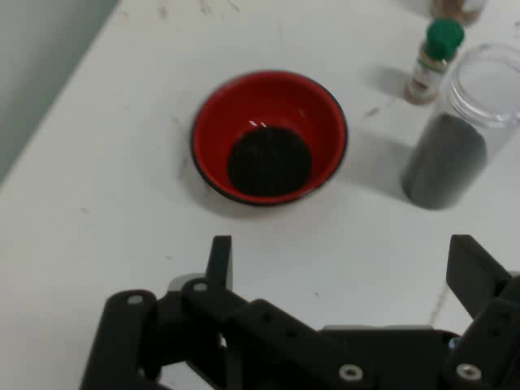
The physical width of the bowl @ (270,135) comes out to 0.15 m.
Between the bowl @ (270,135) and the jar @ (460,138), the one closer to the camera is the jar.
